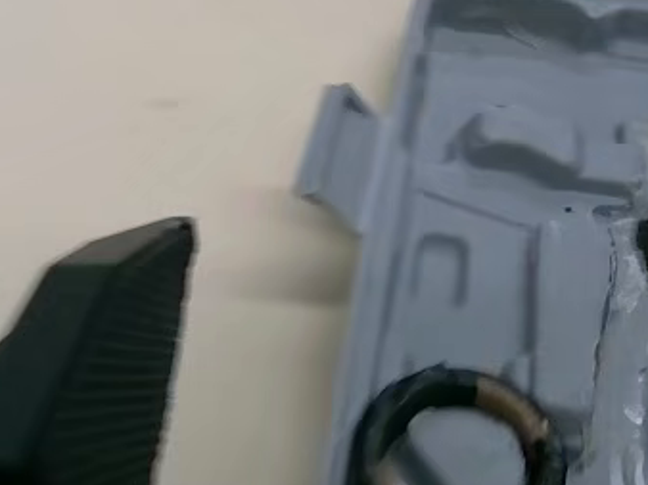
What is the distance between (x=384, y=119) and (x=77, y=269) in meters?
0.142

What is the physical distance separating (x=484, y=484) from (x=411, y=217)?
7.0 centimetres

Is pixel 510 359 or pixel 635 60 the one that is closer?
pixel 510 359

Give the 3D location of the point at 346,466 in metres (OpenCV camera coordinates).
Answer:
(0.005, 0.048, 0.164)

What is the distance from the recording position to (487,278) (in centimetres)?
19.6

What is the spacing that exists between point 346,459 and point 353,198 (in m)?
0.064

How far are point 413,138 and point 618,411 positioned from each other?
9.4cm

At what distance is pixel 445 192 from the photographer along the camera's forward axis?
8.37 inches

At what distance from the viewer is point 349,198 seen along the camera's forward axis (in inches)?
7.56

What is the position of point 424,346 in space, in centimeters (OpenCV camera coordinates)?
(2.4, 2.5, 18.4)

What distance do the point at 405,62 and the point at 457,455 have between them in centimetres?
12.2

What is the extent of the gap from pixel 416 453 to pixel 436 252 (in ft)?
0.179

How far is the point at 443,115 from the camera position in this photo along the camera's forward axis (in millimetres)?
232

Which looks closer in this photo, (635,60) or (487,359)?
(487,359)

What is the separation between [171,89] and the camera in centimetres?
27.4

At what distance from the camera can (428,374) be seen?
0.173 metres

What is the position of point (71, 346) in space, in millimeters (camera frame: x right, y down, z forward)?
(-22, 9, 68)

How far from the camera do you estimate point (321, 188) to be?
0.603 ft

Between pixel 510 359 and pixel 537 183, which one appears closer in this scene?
pixel 510 359

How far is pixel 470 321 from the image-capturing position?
0.618ft

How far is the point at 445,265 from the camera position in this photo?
0.198m
